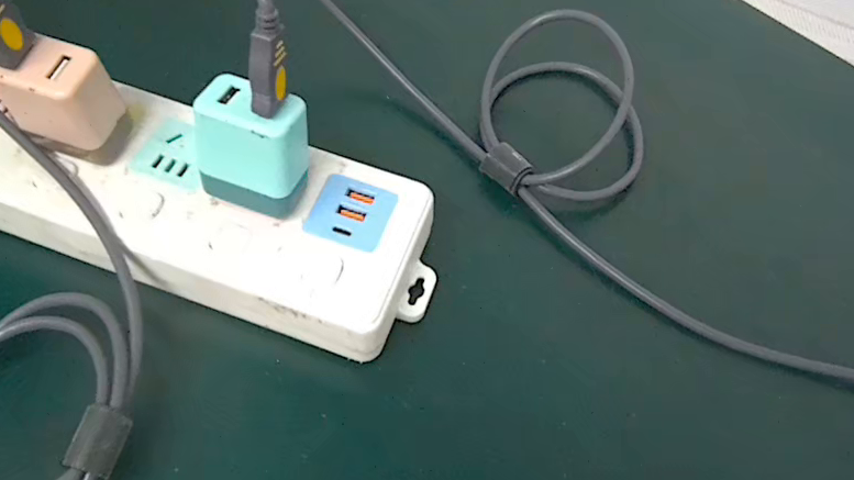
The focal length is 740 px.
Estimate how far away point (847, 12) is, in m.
0.51
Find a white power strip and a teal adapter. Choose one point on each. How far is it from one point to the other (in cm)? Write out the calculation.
White power strip: pixel (317, 275), depth ≈ 31.6 cm
Teal adapter: pixel (251, 151), depth ≈ 30.1 cm
Gap across the image ≈ 5.4 cm
Depth gap = 31.6 - 30.1 = 1.5 cm
Straight-line distance = √(gap across the image² + depth gap²) = √(5.4² + 1.5²) = 5.6 cm
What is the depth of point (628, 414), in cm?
32.6
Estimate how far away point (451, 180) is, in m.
0.40
